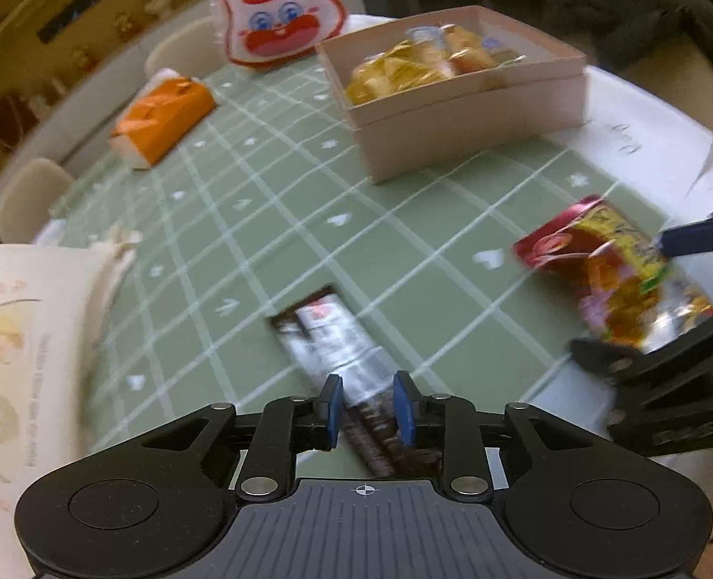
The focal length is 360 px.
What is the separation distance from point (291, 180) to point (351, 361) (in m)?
0.183

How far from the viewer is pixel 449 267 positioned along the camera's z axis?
0.208m

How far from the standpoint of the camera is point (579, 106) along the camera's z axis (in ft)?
0.745

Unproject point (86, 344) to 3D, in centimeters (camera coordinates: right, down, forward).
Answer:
(-25.5, 5.0, 26.2)

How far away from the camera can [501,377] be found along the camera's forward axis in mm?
166

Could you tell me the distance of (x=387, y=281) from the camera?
0.215 m

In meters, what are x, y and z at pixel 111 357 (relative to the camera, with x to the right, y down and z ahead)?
(-0.219, 0.059, 0.259)

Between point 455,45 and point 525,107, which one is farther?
point 455,45

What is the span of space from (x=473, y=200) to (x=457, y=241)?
0.123 ft

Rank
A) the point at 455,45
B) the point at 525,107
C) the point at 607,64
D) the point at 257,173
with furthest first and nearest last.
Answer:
1. the point at 607,64
2. the point at 257,173
3. the point at 455,45
4. the point at 525,107

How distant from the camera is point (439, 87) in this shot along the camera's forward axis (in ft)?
0.687

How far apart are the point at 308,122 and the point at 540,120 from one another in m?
0.235

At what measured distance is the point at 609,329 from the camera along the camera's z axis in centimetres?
14.6

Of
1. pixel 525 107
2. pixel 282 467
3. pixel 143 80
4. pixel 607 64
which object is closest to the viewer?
pixel 282 467

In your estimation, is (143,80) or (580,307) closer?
(580,307)

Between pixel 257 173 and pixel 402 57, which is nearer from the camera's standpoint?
pixel 402 57

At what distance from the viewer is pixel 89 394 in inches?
9.61

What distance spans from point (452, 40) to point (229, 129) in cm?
29.2

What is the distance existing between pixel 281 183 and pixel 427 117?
142mm

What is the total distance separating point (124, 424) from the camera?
21.6cm

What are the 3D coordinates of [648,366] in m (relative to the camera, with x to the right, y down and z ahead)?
(0.105, 0.027, 0.094)

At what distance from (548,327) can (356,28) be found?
586 millimetres

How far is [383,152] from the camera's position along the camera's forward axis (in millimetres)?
245
